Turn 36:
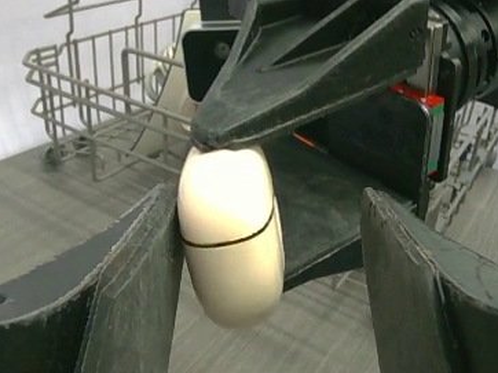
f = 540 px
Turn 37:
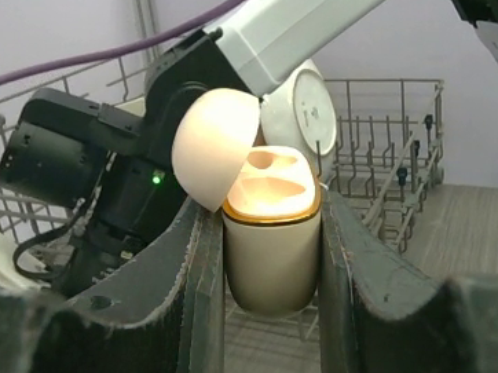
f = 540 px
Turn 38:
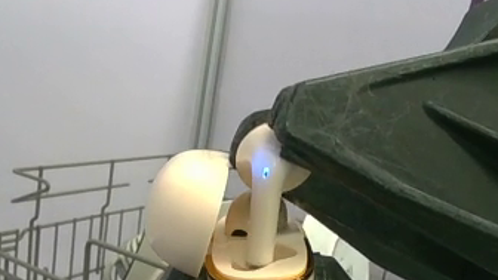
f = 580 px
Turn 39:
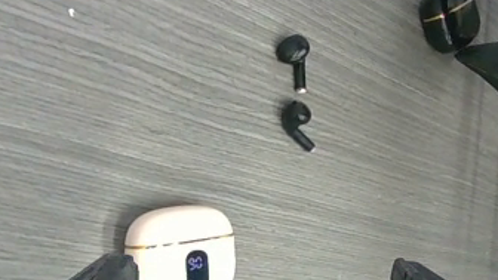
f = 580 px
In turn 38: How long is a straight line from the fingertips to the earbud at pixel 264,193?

0.037 metres

